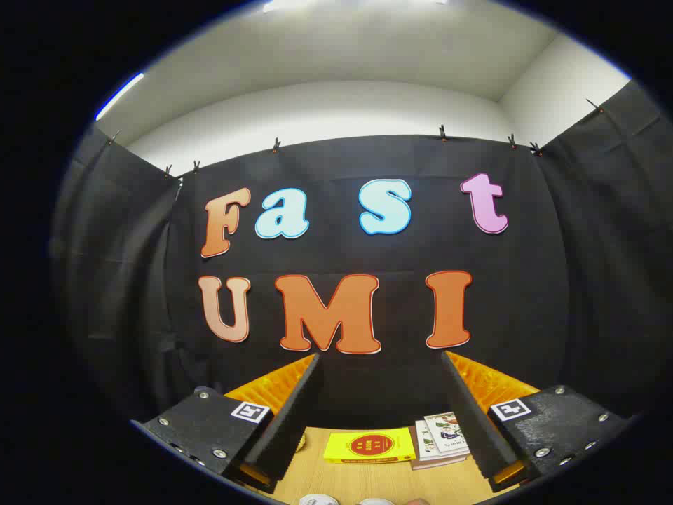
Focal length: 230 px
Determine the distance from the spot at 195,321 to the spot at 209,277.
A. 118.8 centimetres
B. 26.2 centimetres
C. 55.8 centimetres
B
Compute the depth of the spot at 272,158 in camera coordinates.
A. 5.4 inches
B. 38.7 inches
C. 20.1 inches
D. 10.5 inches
B
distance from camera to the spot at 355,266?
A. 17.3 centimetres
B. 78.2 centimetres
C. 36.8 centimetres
B
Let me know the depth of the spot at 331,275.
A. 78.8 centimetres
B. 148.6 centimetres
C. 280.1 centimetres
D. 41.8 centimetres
A
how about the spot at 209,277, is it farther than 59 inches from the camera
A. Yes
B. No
B
